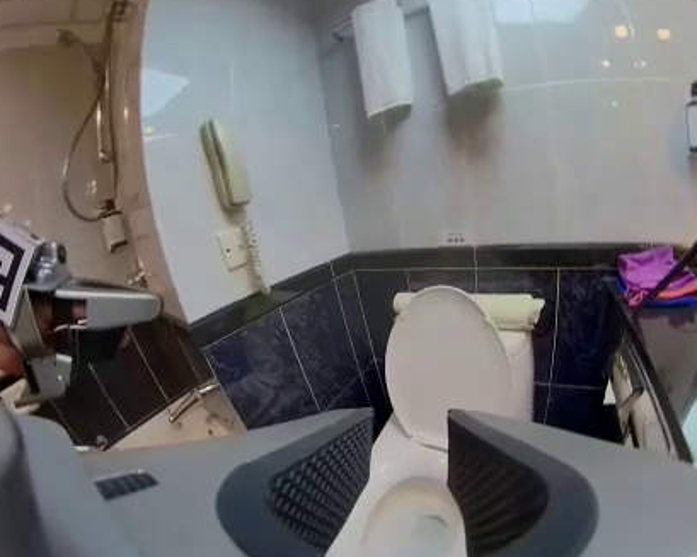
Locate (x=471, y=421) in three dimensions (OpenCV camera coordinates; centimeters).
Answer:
(4.5, 5.7, 8.4)

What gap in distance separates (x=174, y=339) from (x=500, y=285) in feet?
3.36

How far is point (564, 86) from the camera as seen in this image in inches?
14.59

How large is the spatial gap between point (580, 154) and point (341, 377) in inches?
39.28

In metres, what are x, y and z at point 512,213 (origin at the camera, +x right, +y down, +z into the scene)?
(0.407, -0.170, 0.555)

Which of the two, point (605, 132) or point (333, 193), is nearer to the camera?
point (605, 132)

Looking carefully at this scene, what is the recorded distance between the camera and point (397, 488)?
56.5 cm

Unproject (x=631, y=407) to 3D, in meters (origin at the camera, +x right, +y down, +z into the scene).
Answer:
(0.447, 0.220, 0.232)

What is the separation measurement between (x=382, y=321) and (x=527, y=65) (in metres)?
0.92

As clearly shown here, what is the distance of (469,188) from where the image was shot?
0.61 metres

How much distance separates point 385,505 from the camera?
54.5cm

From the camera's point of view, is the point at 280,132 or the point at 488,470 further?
the point at 280,132

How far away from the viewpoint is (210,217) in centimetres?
58.8

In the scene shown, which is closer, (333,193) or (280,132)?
(280,132)

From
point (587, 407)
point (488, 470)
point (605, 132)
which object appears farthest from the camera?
point (587, 407)

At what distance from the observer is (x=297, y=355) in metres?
0.78

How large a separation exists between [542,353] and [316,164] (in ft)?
3.05

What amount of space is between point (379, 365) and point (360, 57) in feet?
3.63

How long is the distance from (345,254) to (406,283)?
0.25 metres

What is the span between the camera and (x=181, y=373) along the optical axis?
101.4 centimetres

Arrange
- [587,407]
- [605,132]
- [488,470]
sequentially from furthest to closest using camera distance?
[587,407], [605,132], [488,470]

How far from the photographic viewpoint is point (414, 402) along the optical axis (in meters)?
0.65

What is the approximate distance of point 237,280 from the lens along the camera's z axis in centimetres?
64.5
